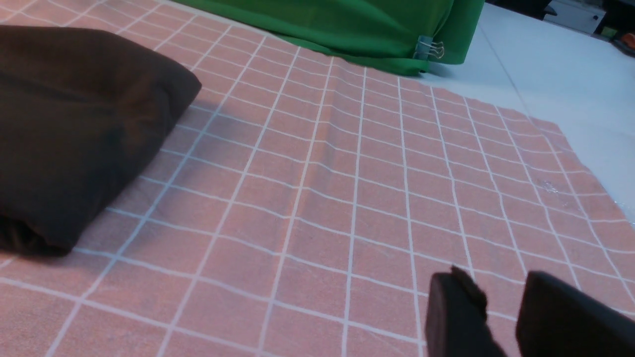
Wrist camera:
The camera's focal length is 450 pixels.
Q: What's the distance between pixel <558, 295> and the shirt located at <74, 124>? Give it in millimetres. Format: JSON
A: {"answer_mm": 326}
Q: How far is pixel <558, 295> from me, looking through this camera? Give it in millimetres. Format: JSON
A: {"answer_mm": 95}
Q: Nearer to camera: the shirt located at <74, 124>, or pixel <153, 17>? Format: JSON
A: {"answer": "shirt located at <74, 124>"}
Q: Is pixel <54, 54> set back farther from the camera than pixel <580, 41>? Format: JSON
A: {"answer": false}
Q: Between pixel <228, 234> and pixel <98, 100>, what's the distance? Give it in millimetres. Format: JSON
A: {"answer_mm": 156}
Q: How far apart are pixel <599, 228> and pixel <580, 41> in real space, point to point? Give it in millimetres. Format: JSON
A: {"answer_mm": 913}
